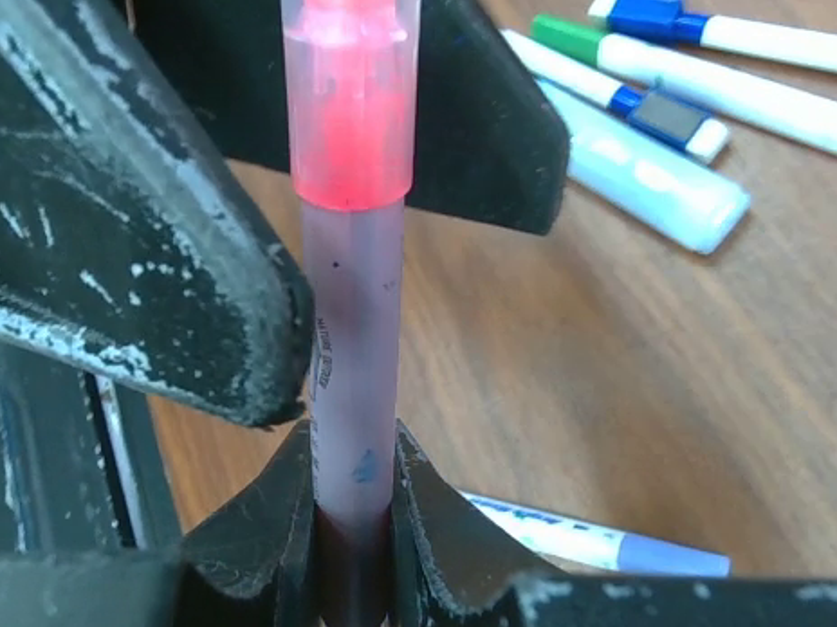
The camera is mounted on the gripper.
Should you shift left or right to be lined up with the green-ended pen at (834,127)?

right

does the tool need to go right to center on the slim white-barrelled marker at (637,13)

Yes

